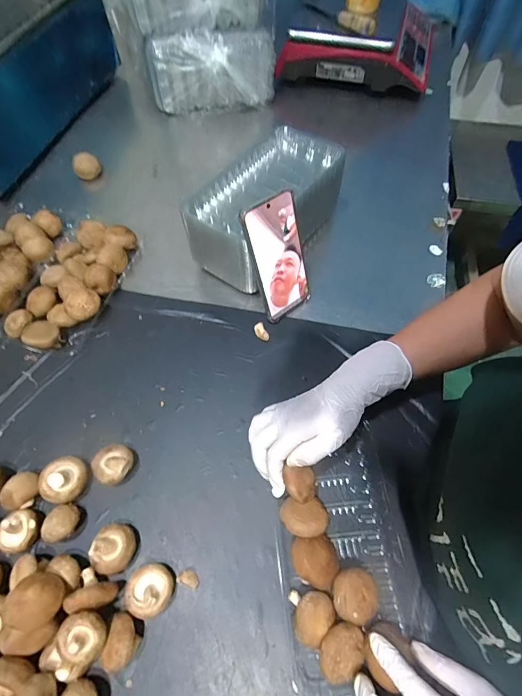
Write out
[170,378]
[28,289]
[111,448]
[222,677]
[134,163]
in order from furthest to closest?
[134,163], [28,289], [170,378], [111,448], [222,677]

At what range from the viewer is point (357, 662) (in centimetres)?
30.7

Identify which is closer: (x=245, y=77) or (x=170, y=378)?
(x=170, y=378)

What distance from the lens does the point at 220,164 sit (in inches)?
30.63

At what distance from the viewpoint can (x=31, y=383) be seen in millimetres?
469

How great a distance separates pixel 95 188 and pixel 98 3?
0.438 metres

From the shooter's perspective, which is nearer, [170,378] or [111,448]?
[111,448]

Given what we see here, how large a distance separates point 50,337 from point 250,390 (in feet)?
0.887

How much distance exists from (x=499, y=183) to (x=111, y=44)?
1.023 metres

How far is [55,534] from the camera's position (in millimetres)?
358

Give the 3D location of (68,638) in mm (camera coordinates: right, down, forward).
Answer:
(-161, 244, 300)

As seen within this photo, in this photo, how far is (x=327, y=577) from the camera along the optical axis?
13.10 inches

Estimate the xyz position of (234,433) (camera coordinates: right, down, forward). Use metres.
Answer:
(-0.032, 0.103, 0.432)

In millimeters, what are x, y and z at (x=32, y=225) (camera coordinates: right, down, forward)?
(-357, -192, 560)

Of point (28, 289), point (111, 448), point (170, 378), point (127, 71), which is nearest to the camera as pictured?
point (111, 448)

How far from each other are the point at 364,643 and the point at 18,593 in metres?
0.303

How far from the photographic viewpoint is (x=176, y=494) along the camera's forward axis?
40.1 centimetres

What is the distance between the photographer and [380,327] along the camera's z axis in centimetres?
50.0

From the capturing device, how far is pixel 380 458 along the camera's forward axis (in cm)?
41.0

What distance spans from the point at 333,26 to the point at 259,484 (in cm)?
87.5

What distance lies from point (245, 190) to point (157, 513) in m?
0.437

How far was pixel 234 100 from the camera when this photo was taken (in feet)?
2.429

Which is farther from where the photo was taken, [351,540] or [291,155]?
[291,155]
